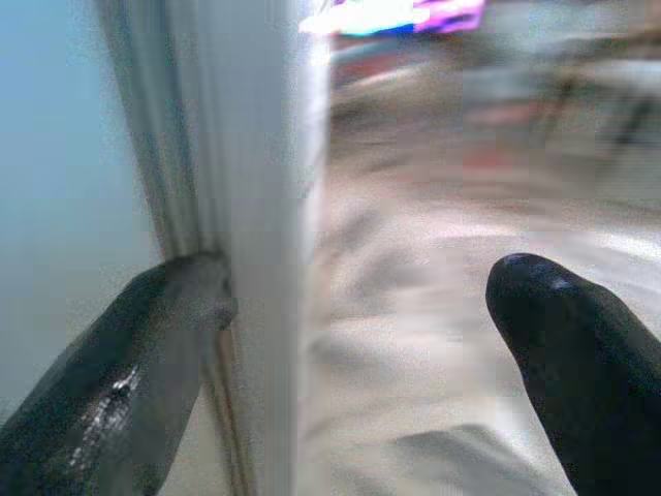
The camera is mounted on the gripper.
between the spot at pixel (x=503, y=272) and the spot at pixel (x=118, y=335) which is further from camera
spot at pixel (x=503, y=272)

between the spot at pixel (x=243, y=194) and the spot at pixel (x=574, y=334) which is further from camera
spot at pixel (x=243, y=194)

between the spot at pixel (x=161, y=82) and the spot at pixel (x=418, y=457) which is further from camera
spot at pixel (x=418, y=457)

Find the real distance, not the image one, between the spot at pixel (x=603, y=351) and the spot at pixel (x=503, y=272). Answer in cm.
3.3

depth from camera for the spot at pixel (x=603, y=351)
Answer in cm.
6.5

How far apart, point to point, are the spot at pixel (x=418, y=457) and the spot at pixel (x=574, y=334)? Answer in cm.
90.4

